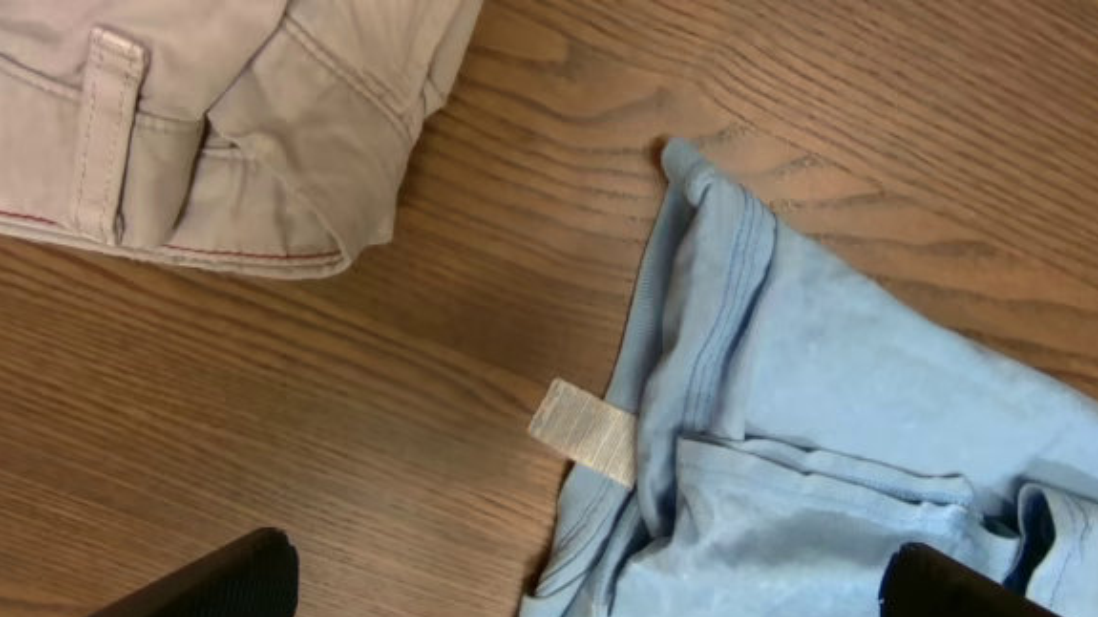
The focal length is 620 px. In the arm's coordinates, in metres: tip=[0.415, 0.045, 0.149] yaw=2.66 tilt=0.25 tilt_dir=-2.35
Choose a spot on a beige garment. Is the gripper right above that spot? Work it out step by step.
Beige garment: pixel (203, 123)
Spot straight below the gripper: (563, 347)
Error right in the image ≈ -0.099 m
Error up in the image ≈ 0.076 m
Image right, in the arm's axes = (cos(yaw), sin(yaw)) = (cos(2.66), sin(2.66)) = (-0.886, 0.463)
Image up, in the arm's axes = (-sin(yaw), cos(yaw)) = (-0.463, -0.886)
Move = error right × image right + error up × image up = -0.099 × (-0.886, 0.463) + 0.076 × (-0.463, -0.886) = (0.053, -0.113) m
Target = tip + move = (0.415, 0.045) + (0.053, -0.113) = (0.468, -0.068) m
Distance to move = √(0.053² + (-0.113)²) = 0.125 m
Lined up (within 0.02 m)? 0.125 ≥ 0.02, so no
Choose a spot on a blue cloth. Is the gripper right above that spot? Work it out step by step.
Blue cloth: pixel (848, 436)
Spot straight below the gripper: (563, 347)
Error right in the image ≈ 0.114 m
Error up in the image ≈ -0.035 m
Image right, in the arm's axes = (cos(yaw), sin(yaw)) = (cos(2.66), sin(2.66)) = (-0.886, 0.463)
Image up, in the arm's axes = (-sin(yaw), cos(yaw)) = (-0.463, -0.886)
Move = error right × image right + error up × image up = 0.114 × (-0.886, 0.463) + (-0.035) × (-0.463, -0.886) = (-0.085, 0.084) m
Target = tip + move = (0.415, 0.045) + (-0.085, 0.084) = (0.330, 0.129) m
Distance to move = √((-0.085)² + 0.084²) = 0.120 m
Lined up (within 0.02 m)? 0.120 ≥ 0.02, so no
